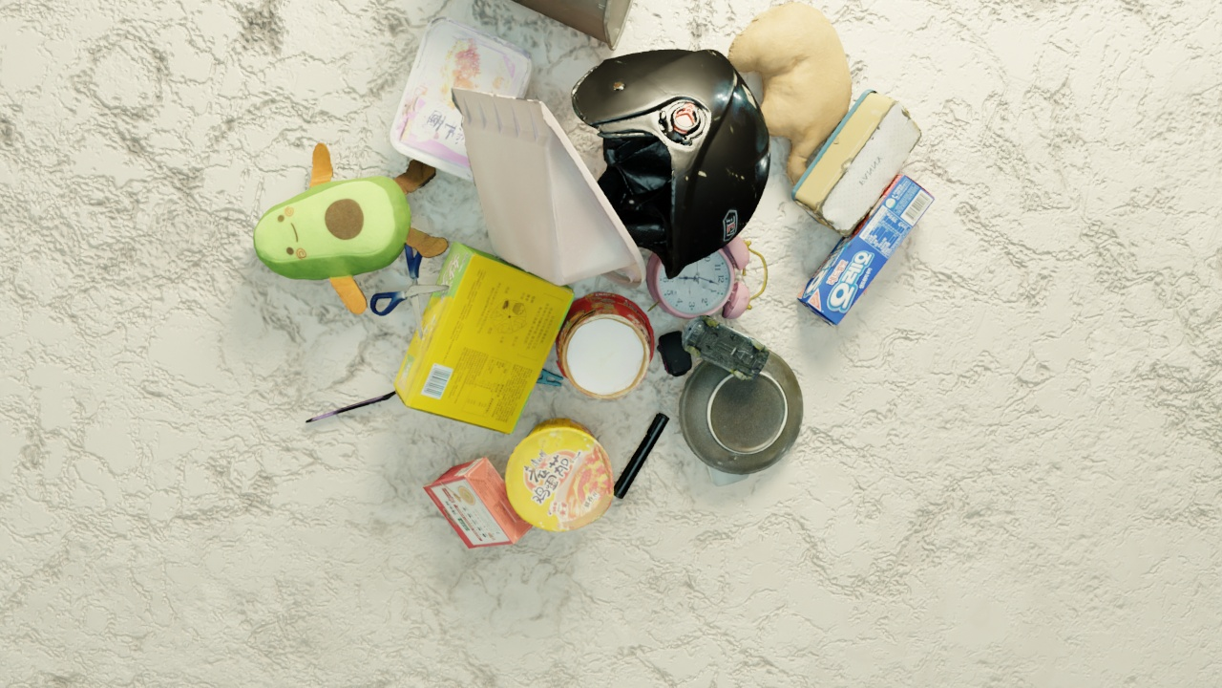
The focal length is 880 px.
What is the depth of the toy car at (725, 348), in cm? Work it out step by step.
Edge pixels: (684, 327), (763, 367)
Real size parallel to the image plane ≈ 11.5 cm
Apparent size = √((763 − 684)² + (367 − 327)²) = 89 px
Distance from the camera = focal length × real size ÷ apparent size = 880 × 11.5 ÷ 89 = 113.7 cm
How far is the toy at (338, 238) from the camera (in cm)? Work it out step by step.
Edge pixels: (310, 173), (448, 246)
Real size parallel to the image plane ≈ 19.3 cm
Apparent size = √((448 − 310)² + (246 − 173)²) = 156 px
Distance from the camera = focal length × real size ÷ apparent size = 880 × 19.3 ÷ 156 = 108.9 cm
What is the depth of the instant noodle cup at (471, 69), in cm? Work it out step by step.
Edge pixels: (491, 36), (437, 170)
Real size parallel to the image plane ≈ 17.9 cm
Apparent size = √((491 − 437)² + (170 − 36)²) = 144 px
Distance from the camera = focal length × real size ÷ apparent size = 880 × 17.9 ÷ 144 = 109.4 cm
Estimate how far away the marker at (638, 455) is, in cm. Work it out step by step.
Edge pixels: (664, 414), (615, 497)
Real size parallel to the image plane ≈ 13.3 cm
Apparent size = √((664 − 615)² + (497 − 414)²) = 96 px
Distance from the camera = focal length × real size ÷ apparent size = 880 × 13.3 ÷ 96 = 121.9 cm
